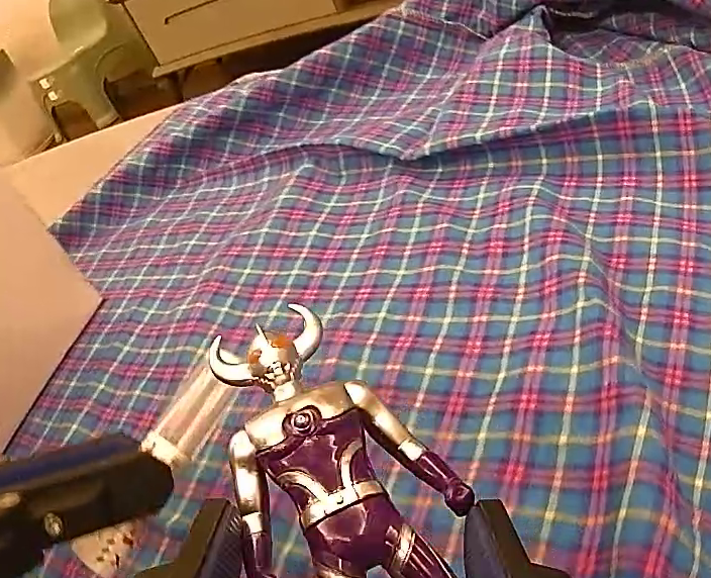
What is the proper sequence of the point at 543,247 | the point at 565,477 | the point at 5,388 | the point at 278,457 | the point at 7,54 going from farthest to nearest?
the point at 7,54 > the point at 5,388 > the point at 543,247 > the point at 565,477 > the point at 278,457

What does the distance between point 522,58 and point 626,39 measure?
0.09 metres

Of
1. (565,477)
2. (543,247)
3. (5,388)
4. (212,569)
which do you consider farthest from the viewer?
(5,388)

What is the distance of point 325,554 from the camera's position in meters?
0.11

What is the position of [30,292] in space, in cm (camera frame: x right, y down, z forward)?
(-17.9, -0.1, 31.0)

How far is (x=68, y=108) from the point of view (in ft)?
6.51

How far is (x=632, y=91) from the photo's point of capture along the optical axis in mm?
295

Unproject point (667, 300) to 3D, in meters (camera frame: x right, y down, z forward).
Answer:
(0.122, 0.002, 0.222)

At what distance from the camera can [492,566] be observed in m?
0.09

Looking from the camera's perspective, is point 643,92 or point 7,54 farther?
point 7,54

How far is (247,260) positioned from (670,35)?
0.29 metres

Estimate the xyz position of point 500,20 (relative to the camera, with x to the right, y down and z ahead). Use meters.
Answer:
(0.098, -0.185, 0.391)

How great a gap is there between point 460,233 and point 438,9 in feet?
0.70

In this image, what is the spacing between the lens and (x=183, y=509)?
0.24 metres

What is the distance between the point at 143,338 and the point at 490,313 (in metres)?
0.19

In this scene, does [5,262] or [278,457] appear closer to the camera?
[278,457]

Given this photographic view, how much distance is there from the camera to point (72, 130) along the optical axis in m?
2.02

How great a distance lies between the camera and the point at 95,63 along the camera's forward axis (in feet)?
6.12

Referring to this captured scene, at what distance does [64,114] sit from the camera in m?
2.00

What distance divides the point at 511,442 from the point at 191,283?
0.21 meters

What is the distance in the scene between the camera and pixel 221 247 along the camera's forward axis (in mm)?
351

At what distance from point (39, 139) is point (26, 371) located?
229.2 centimetres

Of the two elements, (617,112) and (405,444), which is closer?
(405,444)
